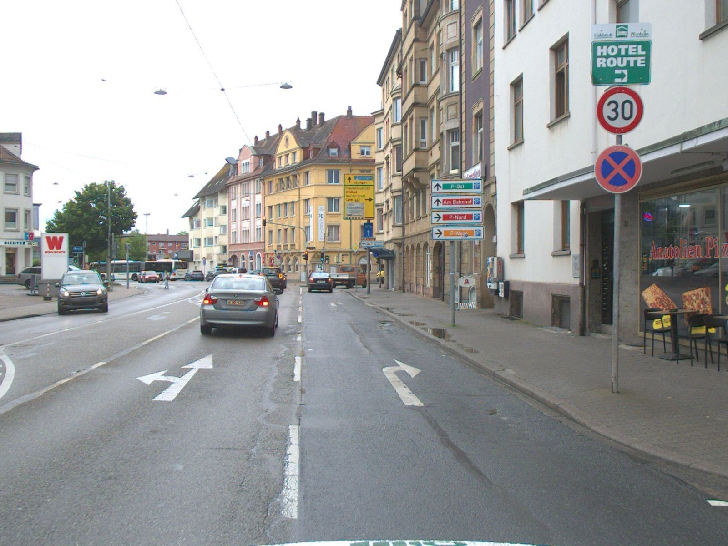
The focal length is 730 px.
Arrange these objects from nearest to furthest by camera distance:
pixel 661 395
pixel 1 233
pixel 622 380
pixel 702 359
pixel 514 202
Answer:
pixel 661 395, pixel 622 380, pixel 702 359, pixel 514 202, pixel 1 233

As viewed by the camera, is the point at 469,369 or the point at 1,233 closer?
the point at 469,369

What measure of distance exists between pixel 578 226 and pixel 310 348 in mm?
7311

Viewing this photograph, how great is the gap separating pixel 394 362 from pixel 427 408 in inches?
169

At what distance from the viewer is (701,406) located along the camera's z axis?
27.2ft

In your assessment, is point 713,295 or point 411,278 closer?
point 713,295

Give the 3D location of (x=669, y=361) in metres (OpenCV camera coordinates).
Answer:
(4.83, 1.33, 11.59)

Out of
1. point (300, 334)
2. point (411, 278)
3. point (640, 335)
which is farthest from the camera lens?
point (411, 278)

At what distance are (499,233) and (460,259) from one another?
566 cm

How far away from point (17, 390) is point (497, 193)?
18.5m

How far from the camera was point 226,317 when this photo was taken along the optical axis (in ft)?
53.3

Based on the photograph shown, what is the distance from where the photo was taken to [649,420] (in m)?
7.93

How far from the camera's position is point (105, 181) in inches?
3155

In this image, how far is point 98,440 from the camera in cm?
671

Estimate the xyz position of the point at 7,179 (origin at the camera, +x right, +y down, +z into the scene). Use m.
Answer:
(-34.16, -8.56, 70.69)

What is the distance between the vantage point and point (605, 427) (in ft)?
25.7

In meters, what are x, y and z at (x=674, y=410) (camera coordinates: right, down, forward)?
(3.49, 1.47, 8.25)

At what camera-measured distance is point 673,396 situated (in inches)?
346

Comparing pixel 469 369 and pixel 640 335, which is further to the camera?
pixel 640 335

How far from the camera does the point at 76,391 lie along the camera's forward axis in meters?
9.20

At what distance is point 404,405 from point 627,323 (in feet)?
25.9

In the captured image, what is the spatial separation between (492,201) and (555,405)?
17.3 metres

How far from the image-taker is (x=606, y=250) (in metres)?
16.7
